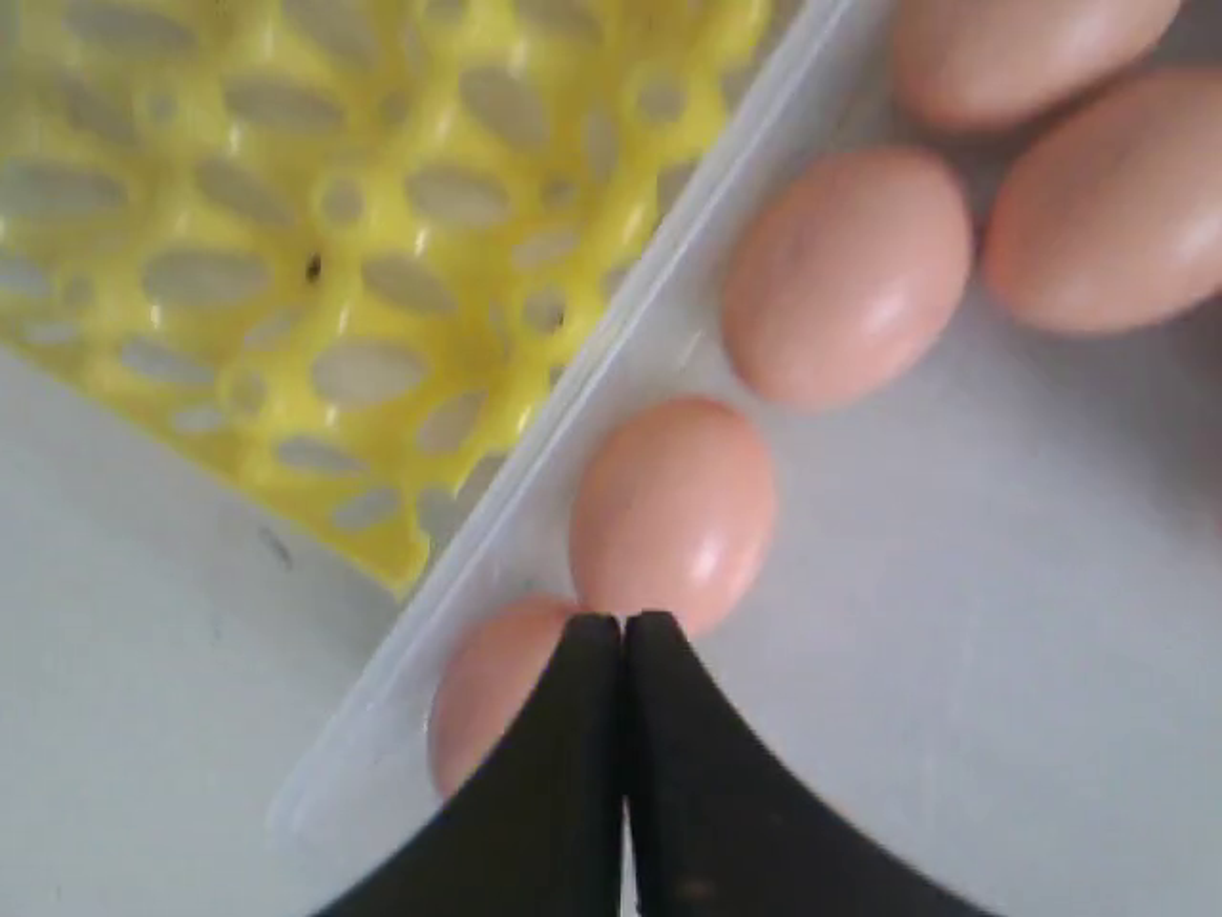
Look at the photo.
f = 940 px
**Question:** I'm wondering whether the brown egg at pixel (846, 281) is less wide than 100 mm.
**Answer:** yes

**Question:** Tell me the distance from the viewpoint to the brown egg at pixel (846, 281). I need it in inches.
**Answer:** 6.8

